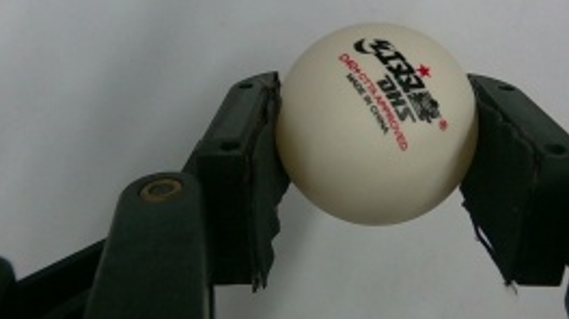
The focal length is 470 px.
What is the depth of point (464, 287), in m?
0.17
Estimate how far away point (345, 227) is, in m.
0.17
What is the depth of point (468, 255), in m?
0.17
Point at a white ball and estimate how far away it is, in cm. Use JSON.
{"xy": [376, 121], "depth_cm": 6.9}
